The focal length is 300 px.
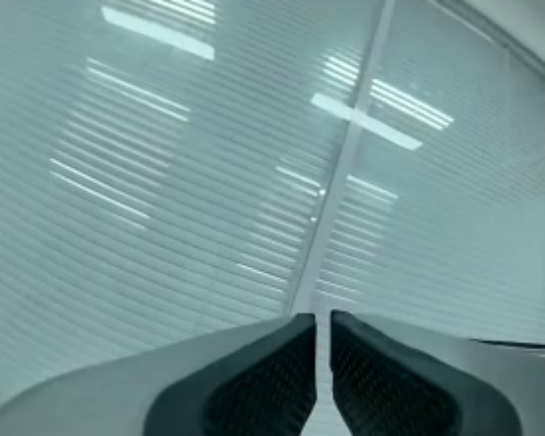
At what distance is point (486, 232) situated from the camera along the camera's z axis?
0.694m

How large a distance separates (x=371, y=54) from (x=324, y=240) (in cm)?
51.9

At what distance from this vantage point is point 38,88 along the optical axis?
1.757ft

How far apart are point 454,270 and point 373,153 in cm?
35.5

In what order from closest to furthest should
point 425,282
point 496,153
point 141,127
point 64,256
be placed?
point 64,256
point 141,127
point 425,282
point 496,153

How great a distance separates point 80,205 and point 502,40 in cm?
144.4

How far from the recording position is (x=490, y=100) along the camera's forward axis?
767 millimetres

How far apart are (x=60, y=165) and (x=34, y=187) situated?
0.068 meters

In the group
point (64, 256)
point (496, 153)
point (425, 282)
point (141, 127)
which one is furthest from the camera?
point (496, 153)

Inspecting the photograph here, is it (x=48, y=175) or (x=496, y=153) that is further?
(x=496, y=153)

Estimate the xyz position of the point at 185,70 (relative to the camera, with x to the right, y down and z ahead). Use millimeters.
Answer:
(-201, -321, 606)

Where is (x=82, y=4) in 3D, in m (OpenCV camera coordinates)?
(-0.490, -0.500, 0.568)

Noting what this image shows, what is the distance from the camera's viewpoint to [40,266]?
1.675 ft

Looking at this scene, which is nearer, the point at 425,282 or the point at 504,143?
the point at 425,282

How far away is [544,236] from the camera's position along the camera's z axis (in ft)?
2.421

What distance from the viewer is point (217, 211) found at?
1.932 feet

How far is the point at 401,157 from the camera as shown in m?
0.675

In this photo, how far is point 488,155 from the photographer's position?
0.732 m

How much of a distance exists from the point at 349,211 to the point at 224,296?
0.310 meters

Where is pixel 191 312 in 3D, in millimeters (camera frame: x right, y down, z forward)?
(-152, 178, 560)

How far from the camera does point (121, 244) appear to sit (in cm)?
54.7

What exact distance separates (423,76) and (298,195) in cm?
52.4

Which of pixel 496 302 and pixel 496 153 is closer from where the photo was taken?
pixel 496 302
